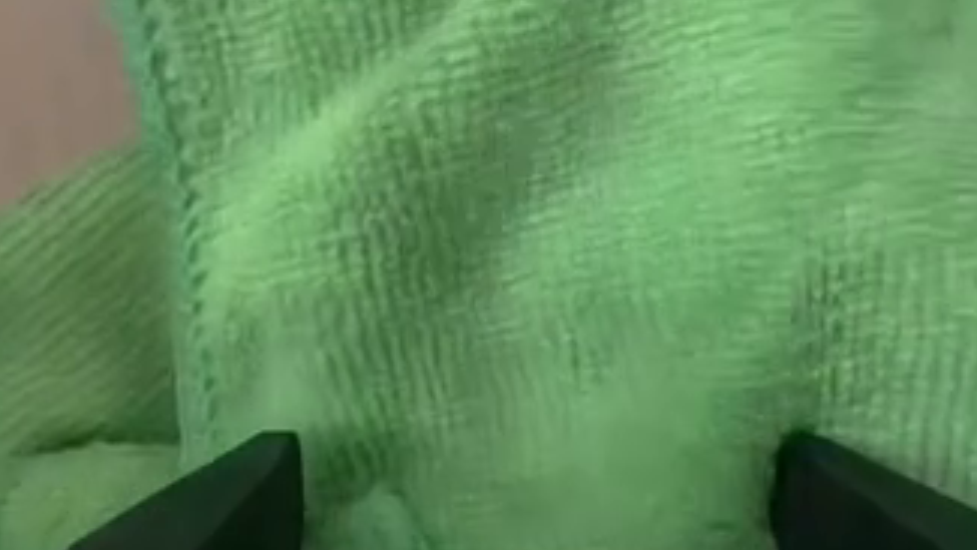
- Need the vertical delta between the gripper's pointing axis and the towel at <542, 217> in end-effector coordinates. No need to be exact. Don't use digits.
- Up one inch
